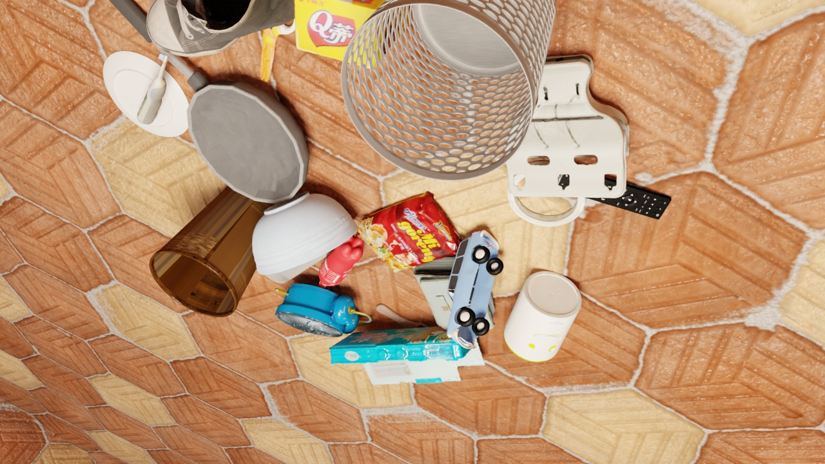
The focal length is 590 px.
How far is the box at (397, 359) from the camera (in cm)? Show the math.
Opposite edges: (331, 360), (480, 352)
Physical size ≈ 24.7 cm
Size in the image = √((480 − 331)² + (360 − 352)²) = 149 px
Depth = focal length × physical size ÷ size in the image = 590 × 24.7 ÷ 149 = 97.8 cm
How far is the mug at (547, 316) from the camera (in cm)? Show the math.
Opposite edges: (562, 275), (521, 358)
Physical size ≈ 12.9 cm
Size in the image = √((562 − 521)² + (358 − 275)²) = 93 px
Depth = focal length × physical size ÷ size in the image = 590 × 12.9 ÷ 93 = 81.8 cm
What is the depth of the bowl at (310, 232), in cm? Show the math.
Opposite edges: (257, 271), (347, 211)
Physical size ≈ 14.9 cm
Size in the image = √((347 − 257)² + (271 − 211)²) = 108 px
Depth = focal length × physical size ÷ size in the image = 590 × 14.9 ÷ 108 = 81.4 cm
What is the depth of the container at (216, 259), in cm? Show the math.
Opposite edges: (240, 194), (183, 305)
Physical size ≈ 18.3 cm
Size in the image = √((240 − 183)² + (305 − 194)²) = 125 px
Depth = focal length × physical size ÷ size in the image = 590 × 18.3 ÷ 125 = 86.4 cm
